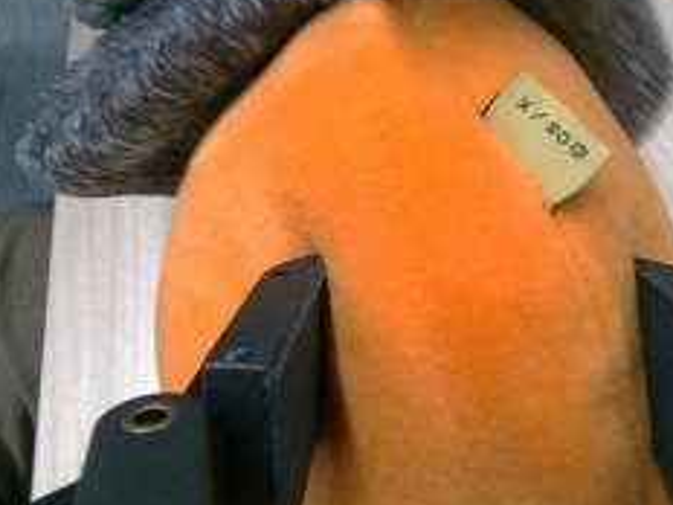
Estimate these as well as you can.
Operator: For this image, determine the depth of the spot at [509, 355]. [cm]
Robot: It's about 8.1 centimetres away.
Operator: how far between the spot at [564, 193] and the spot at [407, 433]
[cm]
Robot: Somewhere around 4.0 centimetres.
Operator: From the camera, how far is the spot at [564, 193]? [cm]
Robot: Its depth is about 8.7 centimetres.
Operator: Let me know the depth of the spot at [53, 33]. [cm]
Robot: Depth: 133.4 centimetres.
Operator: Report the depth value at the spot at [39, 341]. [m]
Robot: Maybe 0.312 metres.
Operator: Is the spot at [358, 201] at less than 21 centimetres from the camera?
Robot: Yes
